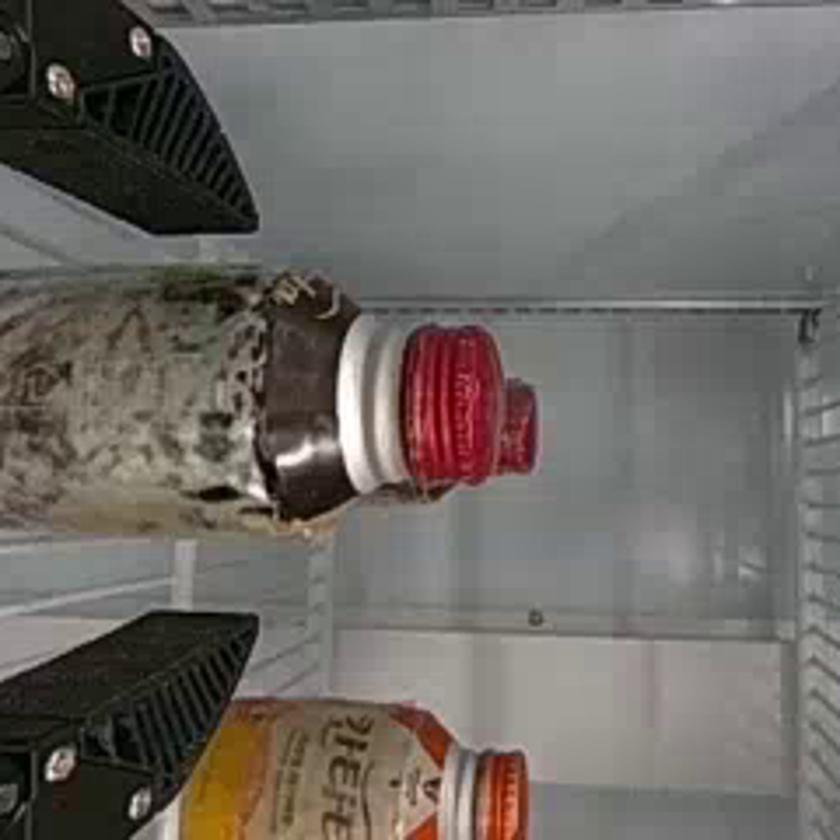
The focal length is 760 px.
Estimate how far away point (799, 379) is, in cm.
42.6
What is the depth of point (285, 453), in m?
0.156
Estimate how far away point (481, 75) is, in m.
0.197
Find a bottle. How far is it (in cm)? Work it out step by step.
Position in the image: (141, 400)
Edges: (199, 267), (199, 533)
Span in the image = 533 - 267 = 266 px
Actual span: about 5.8 cm
Depth = focal length * actual span / span in the image = 760 * 5.8 / 266 = 16.6 cm
